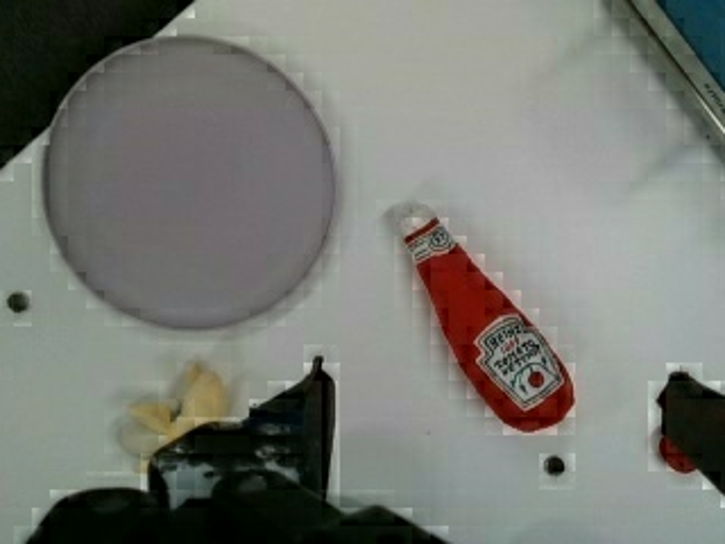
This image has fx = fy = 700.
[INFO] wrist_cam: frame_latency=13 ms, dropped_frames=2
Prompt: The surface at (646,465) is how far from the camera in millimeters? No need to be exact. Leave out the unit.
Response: 577

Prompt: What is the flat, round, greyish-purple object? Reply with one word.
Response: Plate

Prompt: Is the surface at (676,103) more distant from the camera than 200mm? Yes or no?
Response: Yes.

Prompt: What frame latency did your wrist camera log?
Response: 13 ms

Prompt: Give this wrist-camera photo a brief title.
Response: Tabletop with toy food

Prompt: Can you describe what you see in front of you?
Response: I'm looking down at a white surface with a round greyish-purple plate and a red bottle with a white label. A pale yellow object sits below the plate, partly hidden by a dark gripper finger. Another dark shape comes in from the right, with something red just beside it.

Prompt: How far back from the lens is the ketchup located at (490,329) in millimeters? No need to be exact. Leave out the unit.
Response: 539

